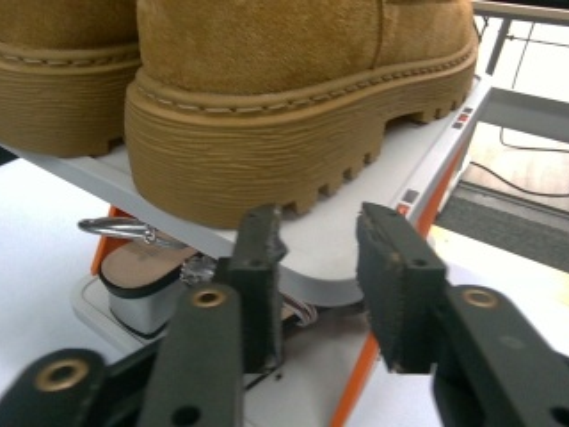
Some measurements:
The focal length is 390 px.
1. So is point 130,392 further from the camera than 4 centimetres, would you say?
yes
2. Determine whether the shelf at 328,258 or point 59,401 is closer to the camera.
point 59,401
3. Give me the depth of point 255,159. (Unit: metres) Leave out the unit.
0.129
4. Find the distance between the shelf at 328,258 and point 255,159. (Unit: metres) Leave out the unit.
0.041
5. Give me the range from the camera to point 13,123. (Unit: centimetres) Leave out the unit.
16.7
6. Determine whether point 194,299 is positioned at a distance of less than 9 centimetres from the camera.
yes
